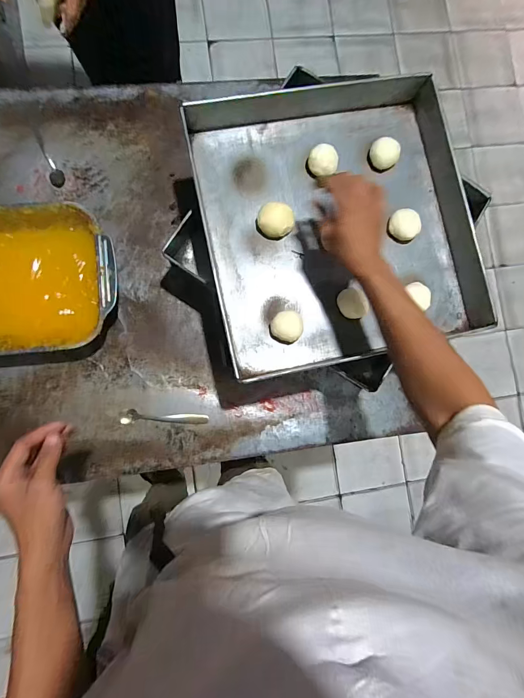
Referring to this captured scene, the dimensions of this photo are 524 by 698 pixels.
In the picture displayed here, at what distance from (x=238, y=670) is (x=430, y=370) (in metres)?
0.335

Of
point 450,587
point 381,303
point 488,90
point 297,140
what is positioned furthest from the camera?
point 488,90

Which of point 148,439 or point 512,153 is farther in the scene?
point 512,153

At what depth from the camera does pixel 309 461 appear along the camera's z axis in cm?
139.7

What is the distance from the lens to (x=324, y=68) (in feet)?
4.974

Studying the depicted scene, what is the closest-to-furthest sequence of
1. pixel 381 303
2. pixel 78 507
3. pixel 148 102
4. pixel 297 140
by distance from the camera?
pixel 381 303 < pixel 297 140 < pixel 148 102 < pixel 78 507

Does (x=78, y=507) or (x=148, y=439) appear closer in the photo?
(x=148, y=439)

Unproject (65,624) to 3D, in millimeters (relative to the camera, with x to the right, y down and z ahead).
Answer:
(-203, 284, 343)

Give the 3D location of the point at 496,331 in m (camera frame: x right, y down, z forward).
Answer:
(1.057, -0.077, 1.495)

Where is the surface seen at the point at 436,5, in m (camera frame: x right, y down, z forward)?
(0.869, -1.709, 1.652)

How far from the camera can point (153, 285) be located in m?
0.677

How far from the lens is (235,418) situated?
0.674m

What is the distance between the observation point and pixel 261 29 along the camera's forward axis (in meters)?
1.504

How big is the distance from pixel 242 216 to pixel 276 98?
8.42 inches

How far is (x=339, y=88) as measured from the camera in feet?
1.932

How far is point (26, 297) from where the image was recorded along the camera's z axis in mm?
613

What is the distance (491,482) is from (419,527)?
72 millimetres

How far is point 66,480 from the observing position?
2.056 ft

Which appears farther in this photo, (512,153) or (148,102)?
(512,153)

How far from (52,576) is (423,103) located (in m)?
0.883

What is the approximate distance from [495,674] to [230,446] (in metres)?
0.541

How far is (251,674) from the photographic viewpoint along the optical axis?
0.205 metres

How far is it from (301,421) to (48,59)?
1.681m
